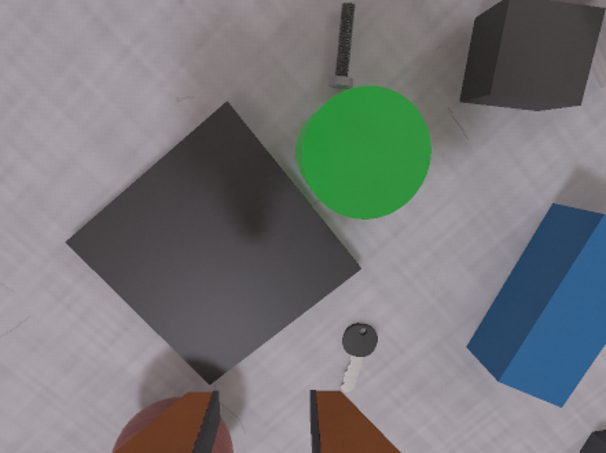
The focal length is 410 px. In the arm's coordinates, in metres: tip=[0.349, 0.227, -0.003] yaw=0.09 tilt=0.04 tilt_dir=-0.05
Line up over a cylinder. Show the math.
Cylinder: at (364, 153)
Going straight down, the gripper lands at: (269, 311)
Offset right in the image ≈ 0.034 m
Offset up in the image ≈ 0.077 m
Image right, in the arm's axes = (cos(yaw), sin(yaw)) = (cos(0.09), sin(0.09)) = (0.996, 0.090)
Image up, in the arm's axes = (-sin(yaw), cos(yaw)) = (-0.090, 0.996)
Move = offset right × image right + offset up × image up = 0.034 × (0.996, 0.090) + 0.077 × (-0.090, 0.996) = (0.027, 0.080) m
Goal = tip + move = (0.349, 0.227) + (0.027, 0.080) = (0.376, 0.307) m
Length of the move = √(0.027² + 0.080²) = 0.084 m
Lined up already (within 0.02 m)? 0.084 ≥ 0.02, so no
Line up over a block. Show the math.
Block: at (562, 302)
Going straight down, the gripper lands at: (269, 311)
Offset right in the image ≈ 0.130 m
Offset up in the image ≈ 0.011 m
Image right, in the arm's axes = (cos(yaw), sin(yaw)) = (cos(0.09), sin(0.09)) = (0.996, 0.090)
Image up, in the arm's axes = (-sin(yaw), cos(yaw)) = (-0.090, 0.996)
Move = offset right × image right + offset up × image up = 0.130 × (0.996, 0.090) + 0.011 × (-0.090, 0.996) = (0.128, 0.023) m
Goal = tip + move = (0.349, 0.227) + (0.128, 0.023) = (0.477, 0.250) m
Length of the move = √(0.128² + 0.023²) = 0.130 m
Lined up already (within 0.02 m)? 0.130 ≥ 0.02, so no
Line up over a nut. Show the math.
Nut: at (605, 449)
Going straight down, the gripper lands at: (269, 311)
Offset right in the image ≈ 0.187 m
Offset up in the image ≈ -0.086 m
Image right, in the arm's axes = (cos(yaw), sin(yaw)) = (cos(0.09), sin(0.09)) = (0.996, 0.090)
Image up, in the arm's axes = (-sin(yaw), cos(yaw)) = (-0.090, 0.996)
Move = offset right × image right + offset up × image up = 0.187 × (0.996, 0.090) + (-0.086) × (-0.090, 0.996) = (0.194, -0.069) m
Goal = tip + move = (0.349, 0.227) + (0.194, -0.069) = (0.543, 0.158) m
Length of the move = √(0.194² + (-0.069)²) = 0.206 m
Lined up already (within 0.02 m)? 0.206 ≥ 0.02, so no
